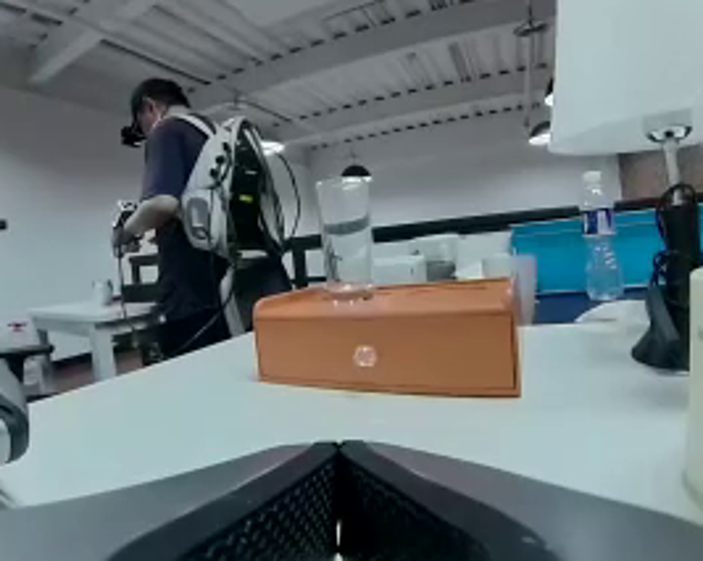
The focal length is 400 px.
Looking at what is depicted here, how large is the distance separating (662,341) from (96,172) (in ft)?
14.733

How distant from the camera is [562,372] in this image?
324mm

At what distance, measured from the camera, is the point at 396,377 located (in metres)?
0.328

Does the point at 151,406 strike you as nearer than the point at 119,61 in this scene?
Yes

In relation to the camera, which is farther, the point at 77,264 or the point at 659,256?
the point at 77,264

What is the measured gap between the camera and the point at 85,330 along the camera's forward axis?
3.754 feet

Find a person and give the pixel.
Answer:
[172,235]

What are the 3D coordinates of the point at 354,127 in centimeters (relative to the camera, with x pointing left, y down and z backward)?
(-3.9, -186.5, -464.2)

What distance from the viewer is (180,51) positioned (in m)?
3.263

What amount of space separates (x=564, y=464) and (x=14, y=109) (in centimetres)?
439.5

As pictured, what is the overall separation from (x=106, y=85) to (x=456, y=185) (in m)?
4.117

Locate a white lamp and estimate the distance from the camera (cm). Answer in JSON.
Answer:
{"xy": [664, 48], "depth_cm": 20.6}

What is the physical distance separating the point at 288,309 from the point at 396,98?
4.751 meters

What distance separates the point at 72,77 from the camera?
3.134 meters

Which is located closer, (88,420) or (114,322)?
(88,420)

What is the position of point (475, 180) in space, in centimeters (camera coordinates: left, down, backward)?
(-149.5, -119.0, -458.4)

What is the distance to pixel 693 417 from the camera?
149mm

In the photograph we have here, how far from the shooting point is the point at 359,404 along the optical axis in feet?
1.041

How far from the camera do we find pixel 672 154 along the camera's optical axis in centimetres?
29.1
